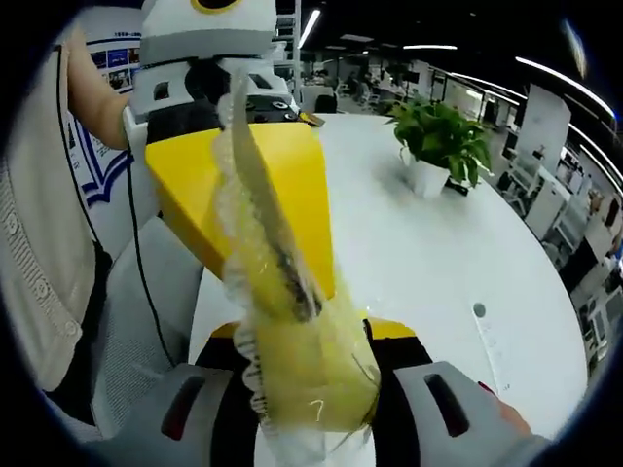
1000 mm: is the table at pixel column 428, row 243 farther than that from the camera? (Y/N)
N
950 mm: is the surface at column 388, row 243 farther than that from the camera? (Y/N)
N
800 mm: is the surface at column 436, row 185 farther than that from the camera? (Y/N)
N
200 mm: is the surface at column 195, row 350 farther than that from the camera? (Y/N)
Y
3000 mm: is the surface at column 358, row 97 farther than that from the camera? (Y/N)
Y
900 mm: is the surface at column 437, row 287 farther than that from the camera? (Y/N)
N
